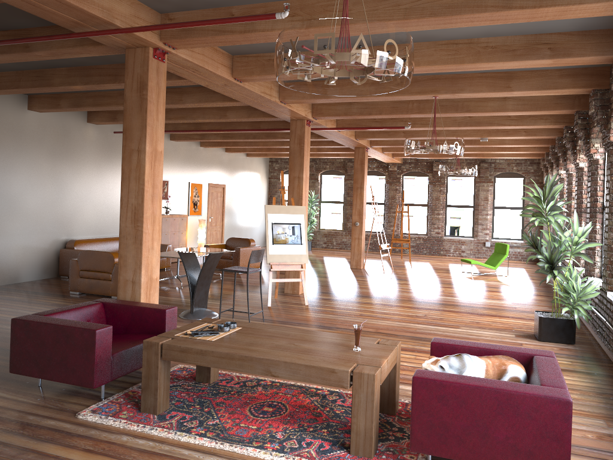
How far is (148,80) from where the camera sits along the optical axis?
5.18 meters

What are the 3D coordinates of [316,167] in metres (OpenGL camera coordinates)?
(0.35, 1.36, -18.98)

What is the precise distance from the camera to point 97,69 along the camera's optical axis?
7.23m

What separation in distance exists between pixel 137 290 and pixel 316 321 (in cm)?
283

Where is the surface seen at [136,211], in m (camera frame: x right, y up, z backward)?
(-1.67, -0.06, -5.21)

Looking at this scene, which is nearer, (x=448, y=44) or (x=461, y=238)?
(x=448, y=44)

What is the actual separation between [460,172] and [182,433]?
8.67 meters

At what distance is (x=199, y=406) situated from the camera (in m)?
4.07

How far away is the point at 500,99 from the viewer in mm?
8204

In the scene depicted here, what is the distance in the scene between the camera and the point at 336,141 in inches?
487

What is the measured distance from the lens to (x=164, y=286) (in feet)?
32.0

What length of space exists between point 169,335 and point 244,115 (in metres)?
6.23

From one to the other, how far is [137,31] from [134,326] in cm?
264

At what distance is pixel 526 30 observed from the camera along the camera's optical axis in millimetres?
5236

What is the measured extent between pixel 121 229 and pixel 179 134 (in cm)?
873

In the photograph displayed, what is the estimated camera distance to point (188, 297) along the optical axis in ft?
28.6

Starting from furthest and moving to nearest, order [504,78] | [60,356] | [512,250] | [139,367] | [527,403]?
[512,250]
[504,78]
[139,367]
[60,356]
[527,403]

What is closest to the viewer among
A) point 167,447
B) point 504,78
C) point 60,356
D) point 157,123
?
point 167,447

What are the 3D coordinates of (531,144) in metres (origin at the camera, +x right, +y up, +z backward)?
(5.15, 1.39, -12.11)

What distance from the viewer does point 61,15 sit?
172 inches

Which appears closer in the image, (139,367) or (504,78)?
(139,367)

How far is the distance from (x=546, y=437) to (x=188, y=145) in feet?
42.1

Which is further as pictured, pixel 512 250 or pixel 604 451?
pixel 512 250
